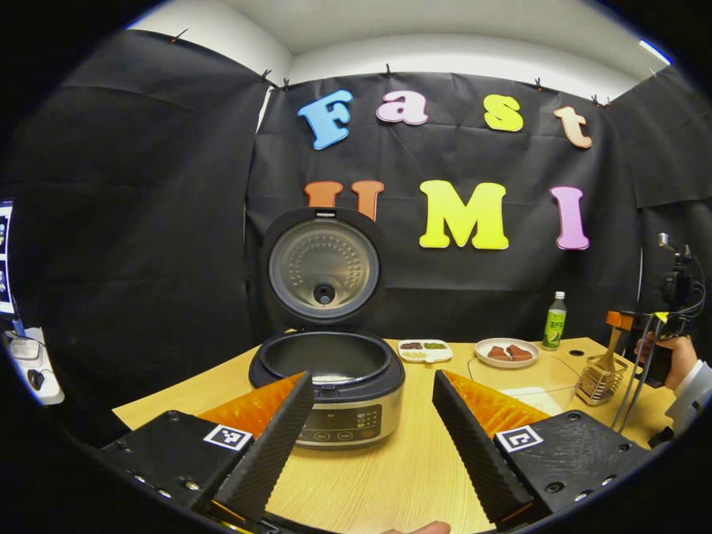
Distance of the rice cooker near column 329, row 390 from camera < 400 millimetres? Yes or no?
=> Yes
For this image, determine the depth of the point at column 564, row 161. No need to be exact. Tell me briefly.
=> Looks like 713 millimetres.
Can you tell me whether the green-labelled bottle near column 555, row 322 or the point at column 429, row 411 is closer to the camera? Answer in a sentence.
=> The nearer one is the point at column 429, row 411.
